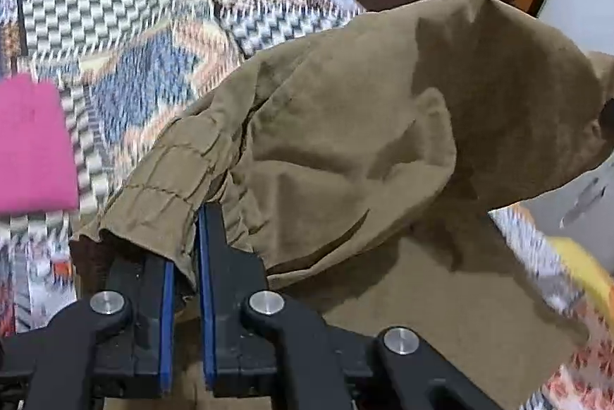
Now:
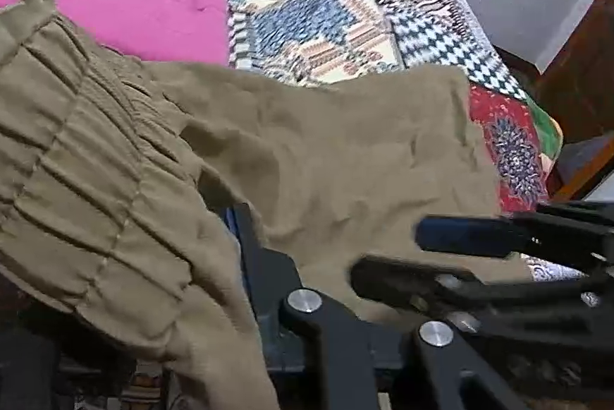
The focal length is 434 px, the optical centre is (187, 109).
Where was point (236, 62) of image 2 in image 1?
[85, 163]
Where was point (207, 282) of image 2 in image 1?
moved
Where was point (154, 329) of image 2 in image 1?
moved
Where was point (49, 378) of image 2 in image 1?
on the gripper
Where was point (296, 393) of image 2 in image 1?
on the gripper
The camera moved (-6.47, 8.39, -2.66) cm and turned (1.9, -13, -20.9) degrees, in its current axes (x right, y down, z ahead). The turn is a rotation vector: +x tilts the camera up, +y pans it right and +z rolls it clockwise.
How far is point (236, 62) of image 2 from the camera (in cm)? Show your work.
Match in image 1: (85, 163)
Lens distortion: small
Without the rotation = (85, 163) rotated by (-1.9, 13, 20.9) degrees = (168, 154)
Shift in y = 154 - 62 = 92 px
Pixels from centre = 154 - 109 = 45 px
Depth = (focal length * move down - pixels from centre * move ahead) / shift = (434 * 8.39 - 45 * (-2.66)) / 92 = (3641.26 - (-119.7)) / 92 = 3760.96 / 92 = 40.9 cm
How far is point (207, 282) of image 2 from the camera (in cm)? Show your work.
Match in image 1: it moved, so can't triangulate
Depth ≈ 7.7 cm
